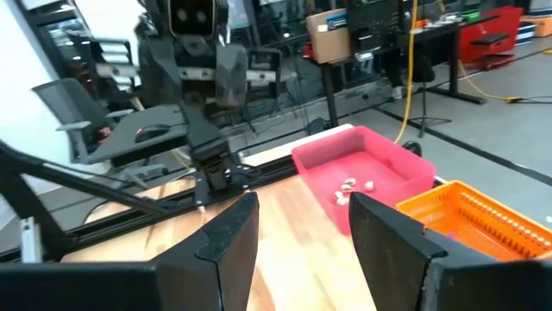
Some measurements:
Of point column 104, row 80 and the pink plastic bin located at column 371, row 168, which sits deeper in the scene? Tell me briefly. The pink plastic bin located at column 371, row 168 is farther.
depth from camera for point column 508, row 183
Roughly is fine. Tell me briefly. Roughly 166cm.
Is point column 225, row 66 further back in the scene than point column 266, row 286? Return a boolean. false
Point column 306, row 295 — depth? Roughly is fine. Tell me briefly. Around 38cm.
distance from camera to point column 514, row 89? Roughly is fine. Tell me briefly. Depth: 276cm.
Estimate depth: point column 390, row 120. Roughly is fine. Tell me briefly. The camera is 281cm from point column 390, row 120.
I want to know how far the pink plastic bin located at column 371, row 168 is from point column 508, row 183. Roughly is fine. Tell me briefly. roughly 157cm
